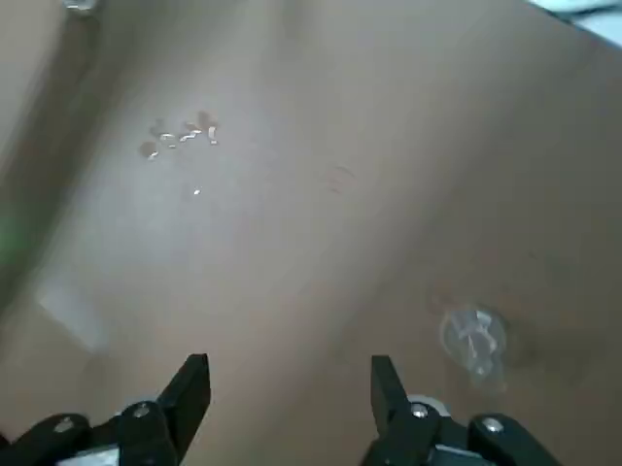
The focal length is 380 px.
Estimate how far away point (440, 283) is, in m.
0.535
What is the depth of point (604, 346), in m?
0.484
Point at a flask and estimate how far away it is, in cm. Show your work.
Pixel: (473, 341)
Edge pixels: (473, 305), (473, 382)
Size in pixels = 382 - 305 = 77 px
True size ≈ 11.2 cm
Depth = focal length · true size / size in pixels = 380 · 11.2 / 77 = 55.3 cm
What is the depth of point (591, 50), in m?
0.469
